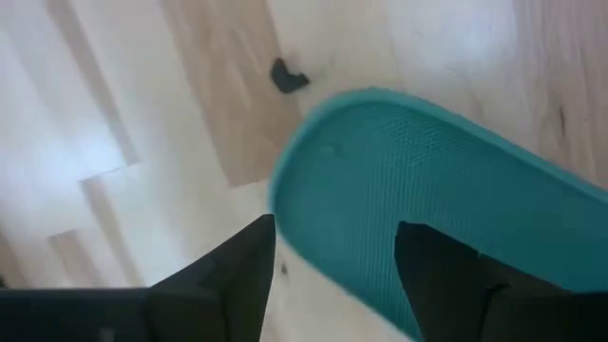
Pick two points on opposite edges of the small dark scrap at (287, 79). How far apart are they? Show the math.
Physical size ≈ 1.6 cm
Edges: (270, 68), (300, 88)
Apparent size = √((300 − 270)² + (88 − 68)²) = 36 px
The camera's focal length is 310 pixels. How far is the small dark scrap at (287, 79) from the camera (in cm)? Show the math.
Distance = focal length × physical size ÷ apparent size = 310 × 1.6 ÷ 36 = 13.8 cm
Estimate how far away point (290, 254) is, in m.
0.16
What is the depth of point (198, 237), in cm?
16.5
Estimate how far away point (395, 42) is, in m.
0.12
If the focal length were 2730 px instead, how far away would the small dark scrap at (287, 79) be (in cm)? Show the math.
Distance = focal length × physical size ÷ apparent size = 2730 × 1.6 ÷ 36 = 121.3 cm
